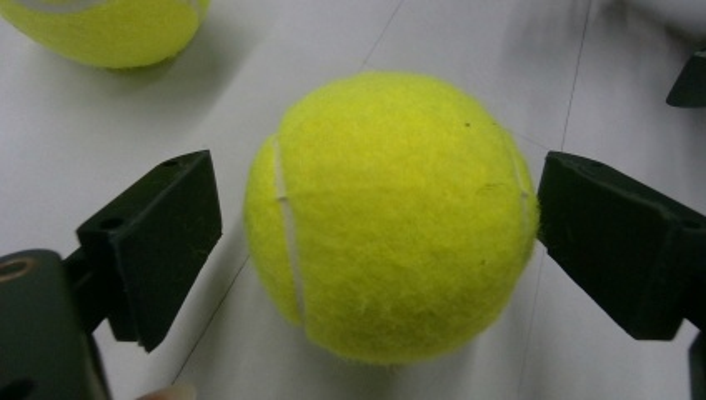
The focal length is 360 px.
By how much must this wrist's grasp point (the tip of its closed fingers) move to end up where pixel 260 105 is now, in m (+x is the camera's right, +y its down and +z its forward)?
(-0.040, -0.031, 0.029)

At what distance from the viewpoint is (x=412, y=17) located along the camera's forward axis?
175 millimetres

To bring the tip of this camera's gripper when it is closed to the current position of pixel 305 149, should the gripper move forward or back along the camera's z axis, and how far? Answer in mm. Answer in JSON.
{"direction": "back", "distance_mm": 44}

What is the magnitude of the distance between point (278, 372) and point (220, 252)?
3.9cm

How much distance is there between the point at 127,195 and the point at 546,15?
0.219 metres

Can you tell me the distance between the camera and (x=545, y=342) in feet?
0.385

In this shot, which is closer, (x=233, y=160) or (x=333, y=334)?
(x=333, y=334)

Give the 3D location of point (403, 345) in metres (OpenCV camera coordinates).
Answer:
(0.009, 0.026, 0.064)

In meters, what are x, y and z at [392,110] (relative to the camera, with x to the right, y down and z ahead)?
(0.007, -0.016, 0.063)

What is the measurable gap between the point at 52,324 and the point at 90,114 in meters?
0.101

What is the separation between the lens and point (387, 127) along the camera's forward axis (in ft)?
0.201

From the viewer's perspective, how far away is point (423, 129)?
61 mm

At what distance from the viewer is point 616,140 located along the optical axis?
164mm

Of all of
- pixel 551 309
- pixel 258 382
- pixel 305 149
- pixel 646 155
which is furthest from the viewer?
pixel 646 155

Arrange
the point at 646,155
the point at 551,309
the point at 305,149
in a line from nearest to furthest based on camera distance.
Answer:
the point at 305,149 < the point at 551,309 < the point at 646,155

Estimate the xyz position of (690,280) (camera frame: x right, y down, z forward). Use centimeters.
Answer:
(5.7, 1.4, 6.1)

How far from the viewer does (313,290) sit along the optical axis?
6.3 centimetres

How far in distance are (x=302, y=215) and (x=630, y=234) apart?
0.200 ft

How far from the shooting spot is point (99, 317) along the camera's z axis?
0.062 m

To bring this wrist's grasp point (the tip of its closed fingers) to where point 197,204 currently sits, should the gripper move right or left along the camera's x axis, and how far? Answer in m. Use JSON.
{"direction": "left", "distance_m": 0.040}

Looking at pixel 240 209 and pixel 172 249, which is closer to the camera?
pixel 172 249

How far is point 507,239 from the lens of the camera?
6.3 centimetres

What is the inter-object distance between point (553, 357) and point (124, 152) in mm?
156

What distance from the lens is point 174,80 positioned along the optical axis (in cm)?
13.5

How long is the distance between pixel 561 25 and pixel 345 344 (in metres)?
0.210

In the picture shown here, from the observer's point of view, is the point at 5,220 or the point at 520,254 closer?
the point at 520,254

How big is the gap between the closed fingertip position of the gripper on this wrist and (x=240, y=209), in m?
0.043
